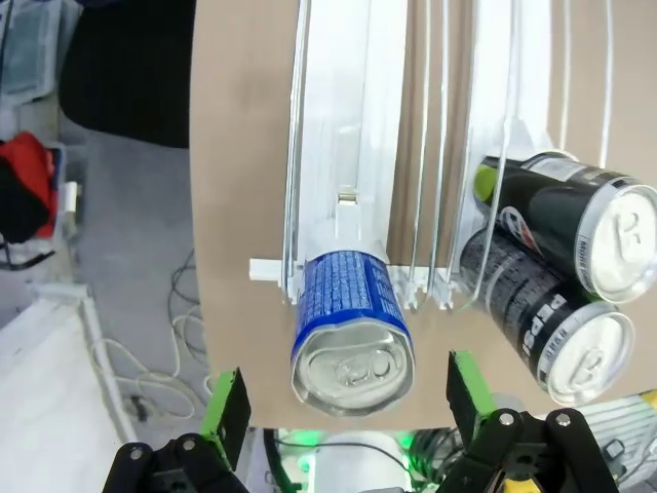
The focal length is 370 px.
> Distance from camera: which is greater, the spot at pixel column 365, row 344 or the spot at pixel column 122, row 177?
spot at pixel column 122, row 177
> What's the distance to the spot at pixel column 339, row 386 from the camera position? Give it in cm. Leave out the unit.
14.5
> what is distance between the spot at pixel column 339, row 386 and the spot at pixel column 59, row 413
Give it in cm. Leave out the unit.
147.5
> Need the farther of the spot at pixel column 562, row 314 and the spot at pixel column 20, row 367 from the camera.
spot at pixel column 20, row 367
> Find the depth of the spot at pixel column 59, row 413. Give it in cm. Leave out the unit.
105.3
> For this image, is the spot at pixel column 103, row 229 less than 50 cm away from the camera?
no
> How distant is the spot at pixel column 562, row 314 from the spot at pixel column 20, row 367? Give it in cm. Leave out the unit.
140.5
